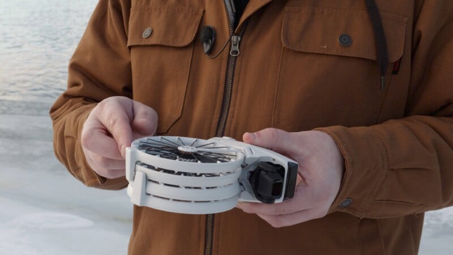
In the real world, the longest dimension of the pocket flap located at (337, 25) is about 0.149 metres.
Judging from the image, the white drone body is about 0.174 metres long.
Checking the chest pocket located at (332, 68) against the white drone body, the farther from the camera turns out to be the chest pocket.
The true width of the drone camera is 0.042 metres.
In terms of distance to the camera, between the drone camera and the pocket flap located at (337, 25) the larger belongs to the pocket flap.
The span of the chest pocket located at (332, 68) from edge to edge is 0.151 metres.
